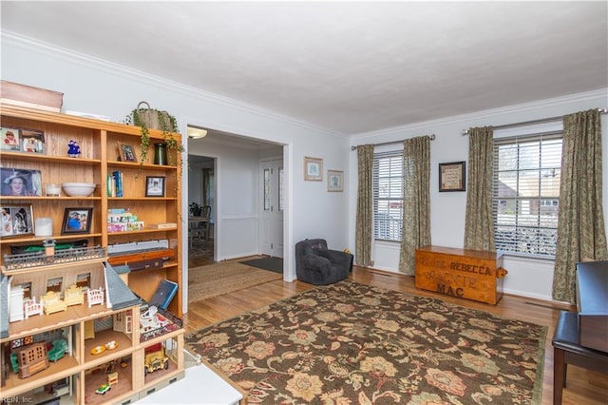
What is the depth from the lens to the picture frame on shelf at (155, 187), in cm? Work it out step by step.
Edge pixels: (155, 175), (155, 197)
Physical size parallel to the image plane ≈ 21.3 cm
Apparent size = 197 - 175 = 22 px
Focal length ≈ 290 px
Depth = focal length * physical size / apparent size = 290 * 21.3 / 22 = 280.8 cm
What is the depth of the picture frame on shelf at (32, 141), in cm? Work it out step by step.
Edge pixels: (20, 141), (45, 141)
Physical size parallel to the image plane ≈ 18.6 cm
Apparent size = 45 - 20 = 25 px
Depth = focal length * physical size / apparent size = 290 * 18.6 / 25 = 215.8 cm
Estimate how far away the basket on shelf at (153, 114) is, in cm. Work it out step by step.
Edge pixels: (133, 112), (172, 122)
Physical size parallel to the image plane ≈ 39.1 cm
Apparent size = sqrt((172 - 133)^2 + (122 - 112)^2) = 40 px
Depth = focal length * physical size / apparent size = 290 * 39.1 / 40 = 283.5 cm
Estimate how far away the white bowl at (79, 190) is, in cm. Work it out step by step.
Edge pixels: (61, 189), (95, 189)
Physical size parallel to the image plane ≈ 27.5 cm
Apparent size = 95 - 61 = 34 px
Depth = focal length * physical size / apparent size = 290 * 27.5 / 34 = 234.6 cm
